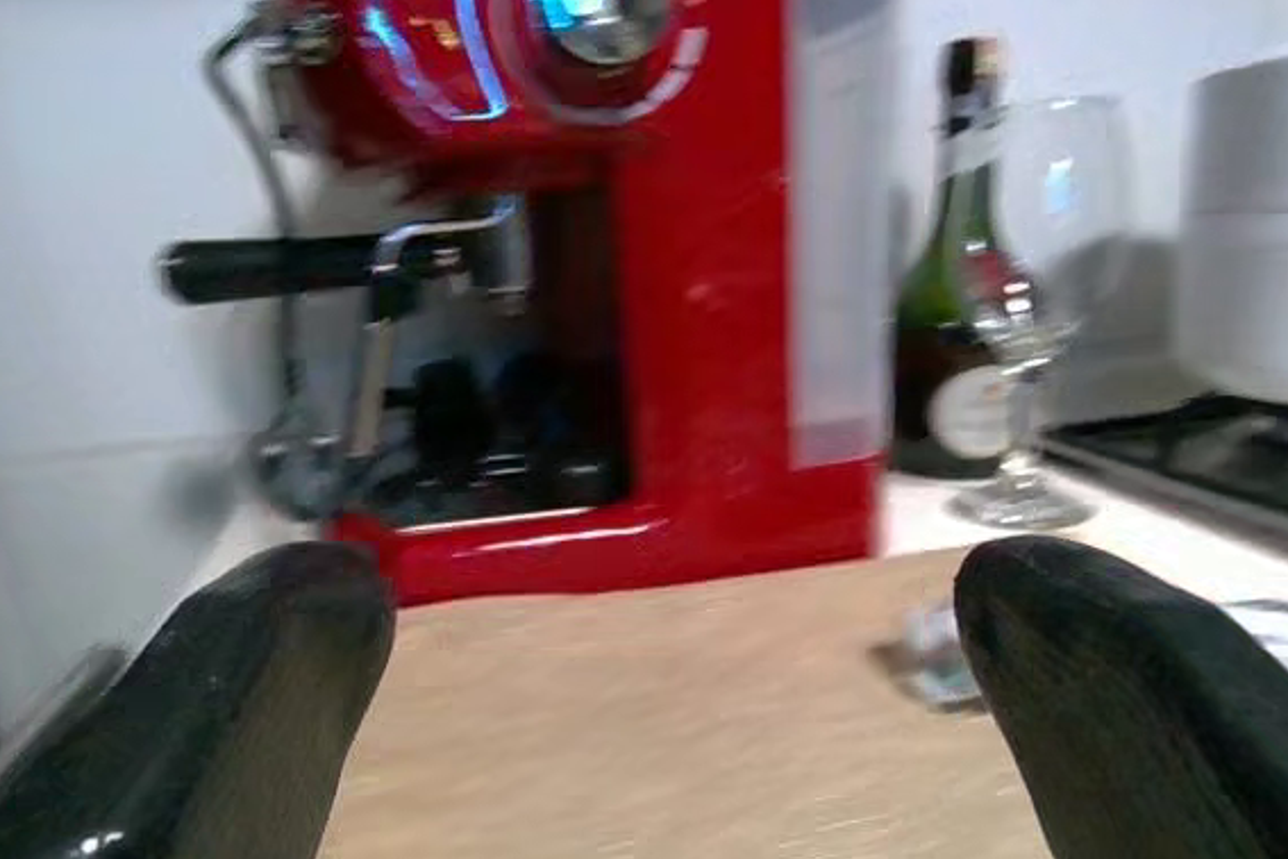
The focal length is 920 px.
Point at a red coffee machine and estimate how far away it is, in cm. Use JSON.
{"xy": [639, 114], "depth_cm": 33.5}
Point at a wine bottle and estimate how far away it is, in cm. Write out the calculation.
Location: (948, 435)
Opposite edges: (948, 46), (948, 478)
Size in the image = 478 - 46 = 432 px
Physical size ≈ 23.8 cm
Distance = focal length × physical size / size in the image = 920 × 23.8 / 432 = 50.7 cm
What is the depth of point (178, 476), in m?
0.556
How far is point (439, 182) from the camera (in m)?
0.369
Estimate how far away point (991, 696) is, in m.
0.097
